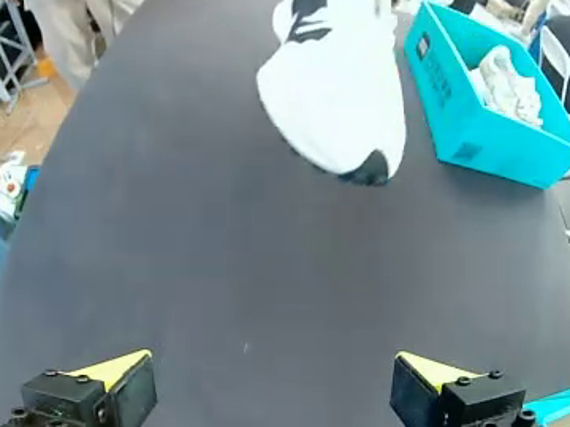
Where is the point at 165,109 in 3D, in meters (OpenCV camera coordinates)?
(-0.191, -0.170, 0.496)

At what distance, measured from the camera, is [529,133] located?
1.407 feet

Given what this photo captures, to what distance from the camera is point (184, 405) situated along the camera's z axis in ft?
1.01

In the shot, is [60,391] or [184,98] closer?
[60,391]

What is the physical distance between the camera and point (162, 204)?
1.366ft

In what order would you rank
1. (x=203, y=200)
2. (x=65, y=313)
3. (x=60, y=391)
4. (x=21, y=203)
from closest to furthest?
(x=60, y=391), (x=65, y=313), (x=203, y=200), (x=21, y=203)

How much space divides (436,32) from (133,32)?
0.62 m

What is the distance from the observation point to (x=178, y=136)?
0.47 m

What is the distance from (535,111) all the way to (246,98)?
0.59m

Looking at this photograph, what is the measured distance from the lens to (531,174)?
1.697 ft

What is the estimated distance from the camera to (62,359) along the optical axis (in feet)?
0.99

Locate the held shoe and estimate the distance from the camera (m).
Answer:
(334, 78), 0.217 m

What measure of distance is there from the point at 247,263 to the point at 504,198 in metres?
0.47

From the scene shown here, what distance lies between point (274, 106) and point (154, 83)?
395 mm

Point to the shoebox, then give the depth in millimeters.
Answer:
[466, 102], 448 millimeters

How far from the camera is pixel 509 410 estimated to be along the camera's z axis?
0.06m

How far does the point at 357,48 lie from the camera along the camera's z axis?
0.22 metres

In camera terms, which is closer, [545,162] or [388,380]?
[388,380]

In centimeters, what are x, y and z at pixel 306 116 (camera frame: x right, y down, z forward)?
(1.4, -6.5, 21.7)
